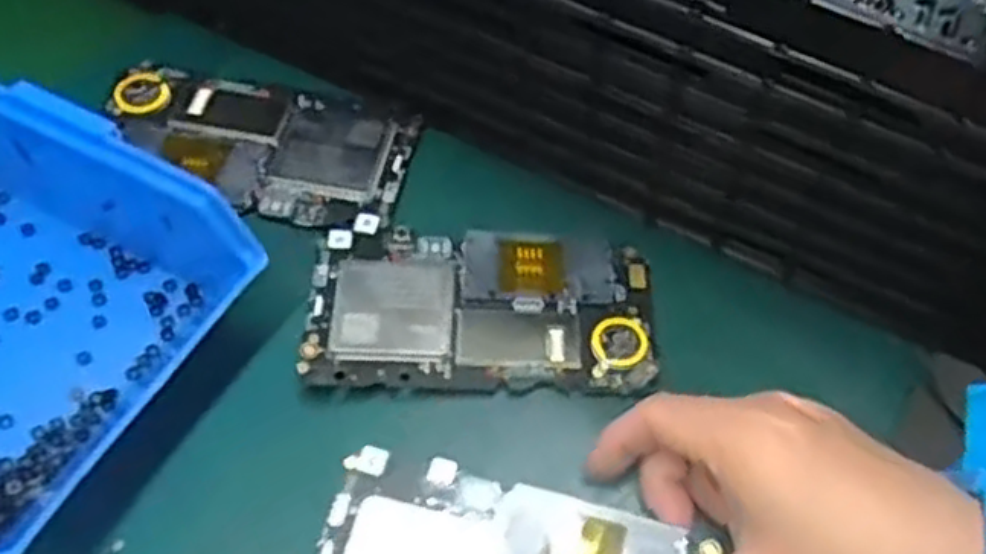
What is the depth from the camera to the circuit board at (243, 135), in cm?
40.1
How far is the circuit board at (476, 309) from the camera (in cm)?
36.8
